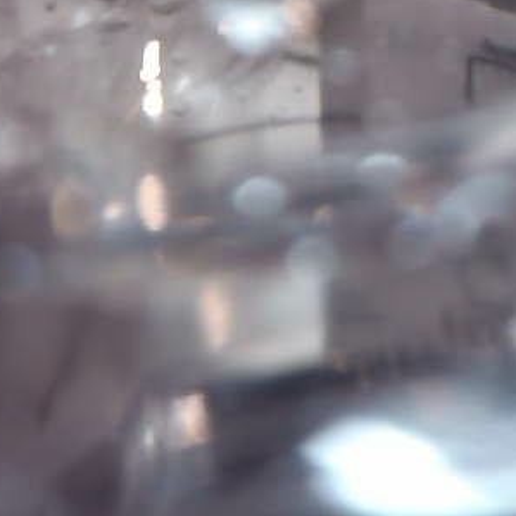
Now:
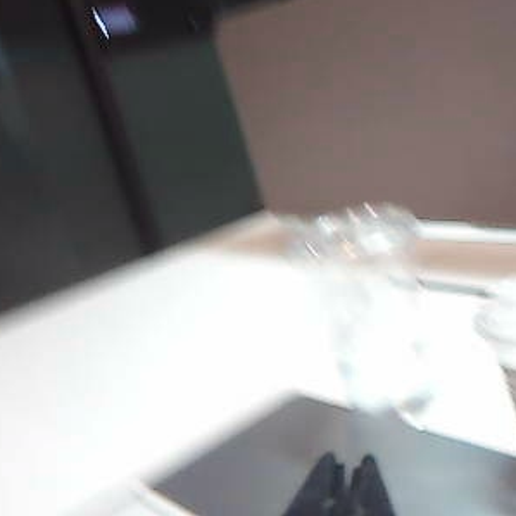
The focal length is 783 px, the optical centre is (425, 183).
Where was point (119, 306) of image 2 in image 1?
out of view
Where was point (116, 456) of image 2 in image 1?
out of view
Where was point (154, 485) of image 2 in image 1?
out of view
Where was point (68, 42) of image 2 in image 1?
out of view
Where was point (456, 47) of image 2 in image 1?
out of view
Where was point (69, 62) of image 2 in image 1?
out of view
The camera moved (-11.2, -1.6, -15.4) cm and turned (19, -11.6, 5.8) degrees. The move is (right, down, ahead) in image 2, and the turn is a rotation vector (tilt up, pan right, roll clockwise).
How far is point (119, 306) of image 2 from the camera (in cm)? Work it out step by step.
Same point in image 1: out of view, so can't triangulate
Estimated depth ≈ 101.0 cm
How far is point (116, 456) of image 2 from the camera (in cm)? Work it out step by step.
Same point in image 1: out of view, so can't triangulate
Estimated depth ≈ 60.6 cm
